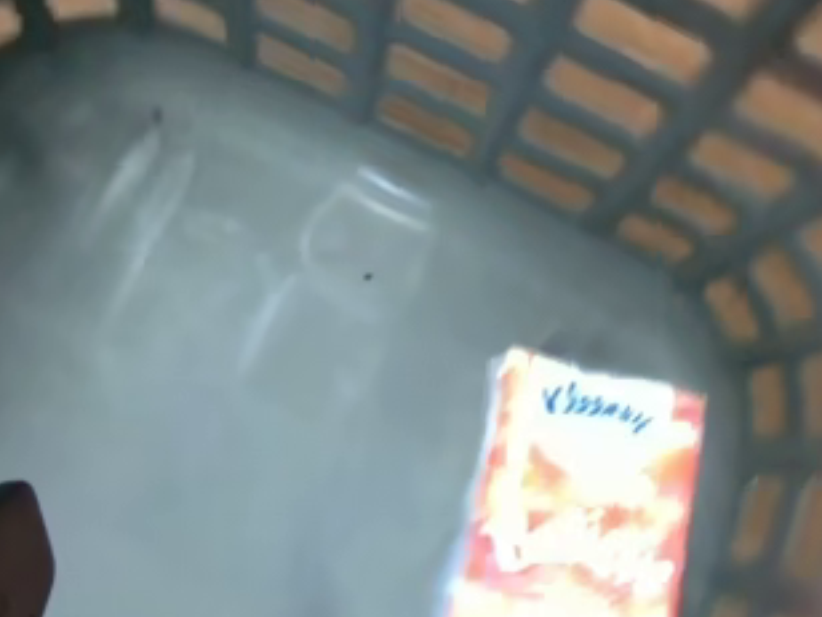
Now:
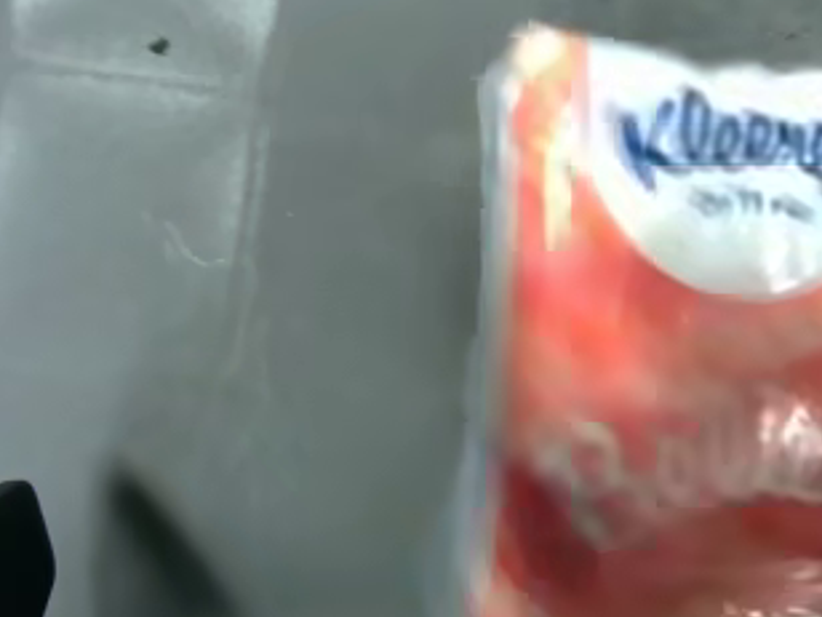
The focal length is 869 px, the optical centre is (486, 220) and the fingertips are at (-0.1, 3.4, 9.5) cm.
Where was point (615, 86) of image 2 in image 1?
[541, 376]
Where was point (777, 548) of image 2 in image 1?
[586, 587]
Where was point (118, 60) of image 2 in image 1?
[346, 278]
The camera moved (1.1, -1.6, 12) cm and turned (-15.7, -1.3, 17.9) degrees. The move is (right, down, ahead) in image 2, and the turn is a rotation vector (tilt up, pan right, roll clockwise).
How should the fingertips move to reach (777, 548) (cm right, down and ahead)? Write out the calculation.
Same point in image 1: (586, 587)
Lens distortion: small
With the camera's turn undone = (586, 587) rotated by (15.7, 1.3, -17.9) degrees = (664, 287)
Parallax in y = 287 - 548 = -261 px
Pixels from centre = 287 - 220 = 67 px
Depth = (focal length * move down - pixels from centre * move ahead) / parallax = (869 * (-1.6) - 67 * 12) / (-261) = (-1390.4 - 804) / (-261) = -2194.4 / (-261) = 8.4 cm
Right of the camera = (x - centre x) * depth / focal length = (777 - 486) * 8.4 / 869 = 2.8 cm
Down from the camera = (y - centre y) * depth / focal length = (548 - 220) * 8.4 / 869 = 3.2 cm
From the fingertips = (right, down, depth) - fingertips = (2.8, 3.2, 8.4) - (-0.1, 3.4, 9.5) = (2.9, -0.2, -1.1) cm
Between the fingers? maybe
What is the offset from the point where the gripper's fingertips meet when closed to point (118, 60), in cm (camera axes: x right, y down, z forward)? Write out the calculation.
Same point in image 1: (346, 278)
Lens distortion: small
With the camera's turn undone = (346, 278) rotated by (15.7, 1.3, -17.9) degrees = (352, 79)
Parallax in x = 352 - 118 = 234 px
Pixels from centre = 352 - 486 = -134 px
Depth = (focal length * move right - pixels from centre * move ahead) / parallax = (869 * 1.1 - (-134) * 12) / 234 = (955.9 - (-1608)) / 234 = 2563.9 / 234 = 11.0 cm
Right of the camera = (x - centre x) * depth / focal length = (118 - 486) * 11.0 / 869 = -4.7 cm
Down from the camera = (y - centre y) * depth / focal length = (60 - 220) * 11.0 / 869 = -2.0 cm
From the fingertips = (right, down, depth) - fingertips = (-4.7, -2.0, 11.0) - (-0.1, 3.4, 9.5) = (-4.6, -5.4, 1.5) cm
Between the fingers? no
